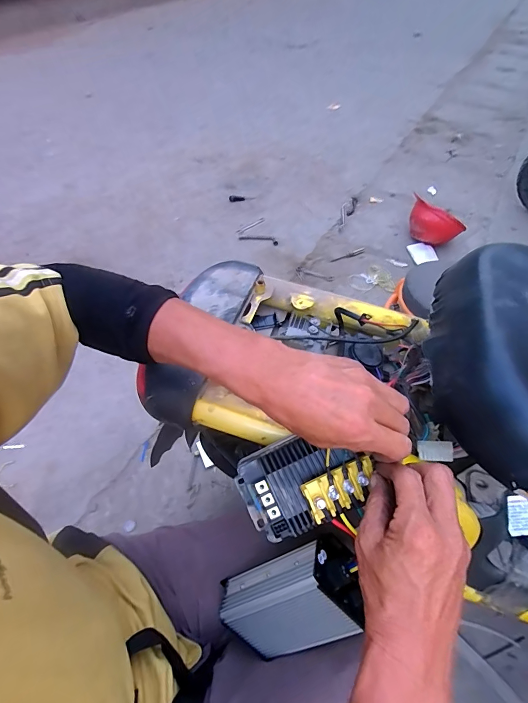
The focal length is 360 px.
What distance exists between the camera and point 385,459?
32.8cm

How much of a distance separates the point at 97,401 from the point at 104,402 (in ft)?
0.07

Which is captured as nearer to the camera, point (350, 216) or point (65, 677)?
point (65, 677)

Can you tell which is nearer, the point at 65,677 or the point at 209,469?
the point at 65,677

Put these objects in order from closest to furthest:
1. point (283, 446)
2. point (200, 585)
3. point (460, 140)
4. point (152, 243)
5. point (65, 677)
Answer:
point (65, 677)
point (283, 446)
point (200, 585)
point (152, 243)
point (460, 140)

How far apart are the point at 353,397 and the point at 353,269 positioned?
1.27 m

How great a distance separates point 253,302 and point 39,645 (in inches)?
16.34

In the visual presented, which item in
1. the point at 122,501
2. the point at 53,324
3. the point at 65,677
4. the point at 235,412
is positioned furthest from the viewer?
the point at 122,501

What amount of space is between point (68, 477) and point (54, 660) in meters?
0.78

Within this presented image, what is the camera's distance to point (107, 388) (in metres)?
1.05

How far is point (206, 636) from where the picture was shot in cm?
48.0

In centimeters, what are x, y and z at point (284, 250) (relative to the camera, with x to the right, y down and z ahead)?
(8.4, -41.5, 149.6)

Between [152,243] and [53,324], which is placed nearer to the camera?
[53,324]

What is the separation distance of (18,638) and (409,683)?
0.25 meters

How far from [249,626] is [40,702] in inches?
9.90

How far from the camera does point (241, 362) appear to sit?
1.042ft

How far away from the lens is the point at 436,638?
10.01 inches

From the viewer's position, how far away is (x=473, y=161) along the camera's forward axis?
2.00 m

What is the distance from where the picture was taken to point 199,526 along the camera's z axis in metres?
0.54

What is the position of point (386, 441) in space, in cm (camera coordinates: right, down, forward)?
(9.7, 7.1, 28.5)

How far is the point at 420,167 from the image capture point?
194.3cm

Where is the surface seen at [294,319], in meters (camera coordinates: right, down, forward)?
(0.045, -0.048, 0.538)

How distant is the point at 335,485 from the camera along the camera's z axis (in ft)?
1.14
